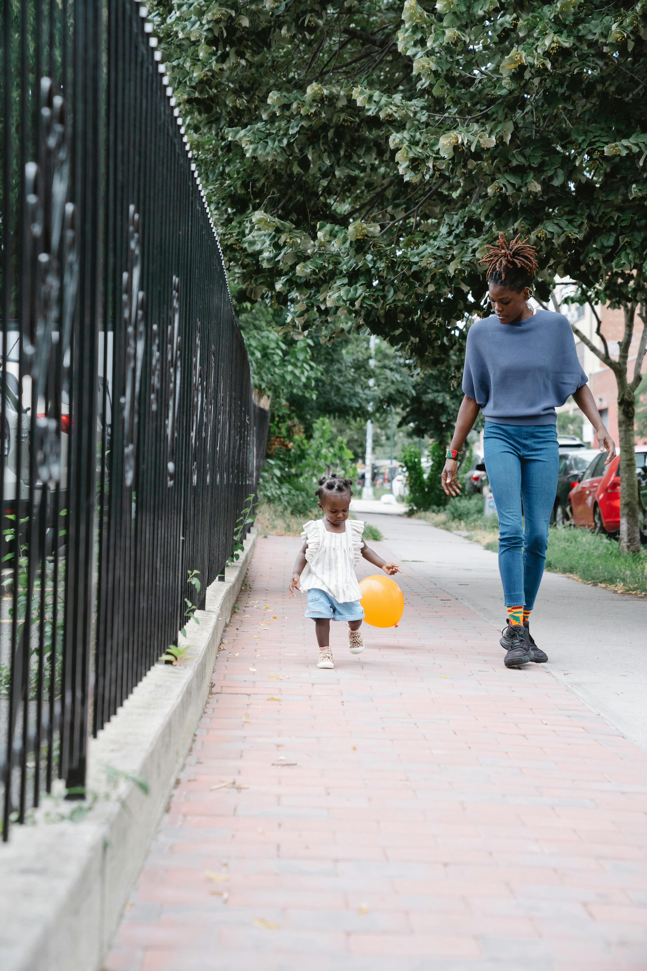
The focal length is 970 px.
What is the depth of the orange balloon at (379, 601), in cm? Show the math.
Edge pixels: (381, 575), (381, 627)
Real span ~ 32.6 cm
Span in the image = 627 - 575 = 52 px
Distance = focal length * real span / span in the image = 970 * 32.6 / 52 = 608.1 cm
